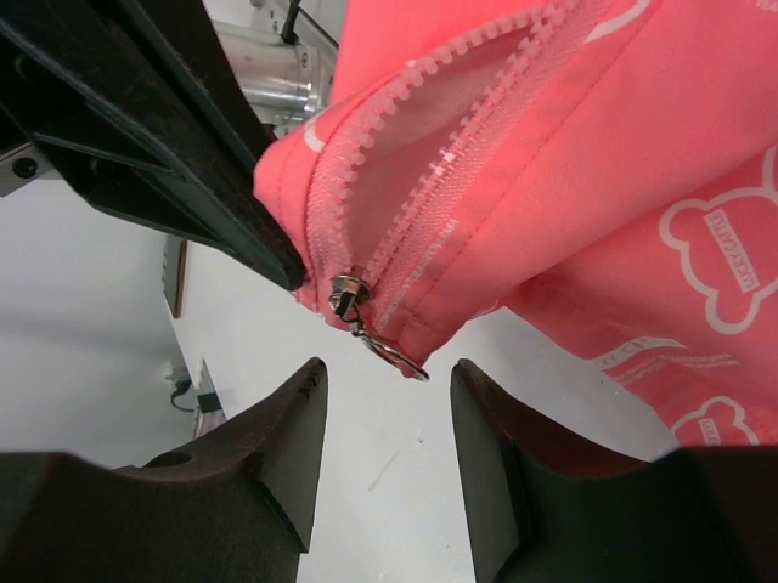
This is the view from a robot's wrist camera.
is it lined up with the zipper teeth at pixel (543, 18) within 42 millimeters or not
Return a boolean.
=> False
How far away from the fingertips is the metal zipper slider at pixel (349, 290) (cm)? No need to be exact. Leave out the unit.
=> 5
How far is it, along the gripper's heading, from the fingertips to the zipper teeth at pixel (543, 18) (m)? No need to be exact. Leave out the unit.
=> 0.01
